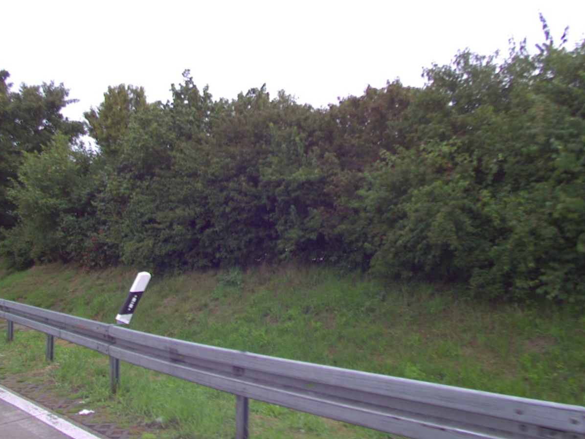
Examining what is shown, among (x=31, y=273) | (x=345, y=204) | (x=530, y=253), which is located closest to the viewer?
(x=530, y=253)

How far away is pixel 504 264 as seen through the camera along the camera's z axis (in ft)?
22.8

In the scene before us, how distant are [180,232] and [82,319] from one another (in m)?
3.06

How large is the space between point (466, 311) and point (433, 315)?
1.32ft

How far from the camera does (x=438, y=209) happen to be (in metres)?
6.38

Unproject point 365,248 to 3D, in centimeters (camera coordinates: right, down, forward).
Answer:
(119, 47, 822)

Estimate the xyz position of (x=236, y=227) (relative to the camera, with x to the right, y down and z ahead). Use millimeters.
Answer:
(-1160, 164, 9989)

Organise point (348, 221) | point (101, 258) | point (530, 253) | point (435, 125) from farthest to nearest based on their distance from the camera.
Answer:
1. point (101, 258)
2. point (348, 221)
3. point (435, 125)
4. point (530, 253)

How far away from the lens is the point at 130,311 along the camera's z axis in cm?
1001

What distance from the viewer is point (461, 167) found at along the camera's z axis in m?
6.79

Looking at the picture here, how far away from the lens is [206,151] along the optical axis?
1078cm

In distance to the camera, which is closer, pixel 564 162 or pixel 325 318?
pixel 564 162

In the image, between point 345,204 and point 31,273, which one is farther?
point 31,273

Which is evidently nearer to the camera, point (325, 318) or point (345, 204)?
point (325, 318)

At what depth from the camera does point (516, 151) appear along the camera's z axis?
6558mm

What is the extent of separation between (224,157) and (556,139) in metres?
6.29

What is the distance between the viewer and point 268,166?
9.47 meters

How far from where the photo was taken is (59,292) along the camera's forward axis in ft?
43.3

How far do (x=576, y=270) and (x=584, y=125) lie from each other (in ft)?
5.26

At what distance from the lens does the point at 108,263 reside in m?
14.1

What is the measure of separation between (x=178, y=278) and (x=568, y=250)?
24.8ft

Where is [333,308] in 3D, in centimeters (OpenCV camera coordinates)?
(62, 133, 755)

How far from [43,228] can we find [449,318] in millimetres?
14178
